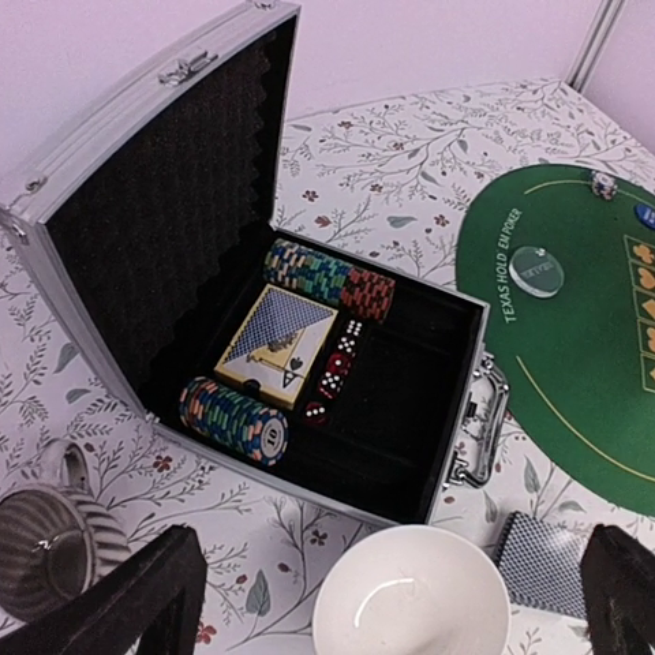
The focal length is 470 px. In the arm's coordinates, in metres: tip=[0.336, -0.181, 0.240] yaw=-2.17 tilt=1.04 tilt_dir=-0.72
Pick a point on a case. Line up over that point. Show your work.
Case: at (137, 217)
Going straight down, the gripper lands at: (335, 578)
Error right in the picture ≈ -0.117 m
Error up in the picture ≈ 0.147 m
Picture right, in the arm's axes = (cos(yaw), sin(yaw)) = (cos(-2.17), sin(-2.17)) = (-0.564, -0.826)
Picture up, in the arm's axes = (-sin(yaw), cos(yaw)) = (0.826, -0.564)
Move = error right · picture right + error up · picture up = -0.117 · (-0.564, -0.826) + 0.147 · (0.826, -0.564) = (0.187, 0.014) m
Goal = tip + move = (0.336, -0.181) + (0.187, 0.014) = (0.523, -0.167) m
Distance to move = √(0.187² + 0.014²) = 0.188 m
Lined up before the move (within 0.02 m)? 0.188 ≥ 0.02, so no
